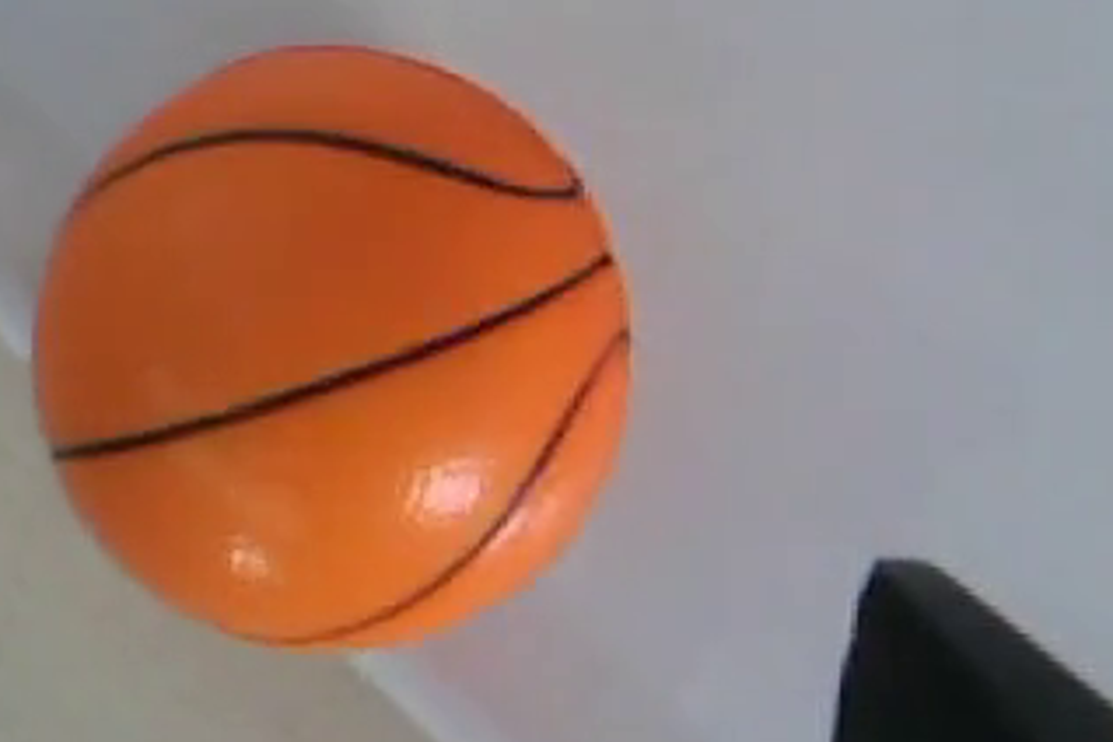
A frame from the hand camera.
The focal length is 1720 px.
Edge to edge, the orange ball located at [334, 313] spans 53 mm.
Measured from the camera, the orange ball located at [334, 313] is 143 mm away.
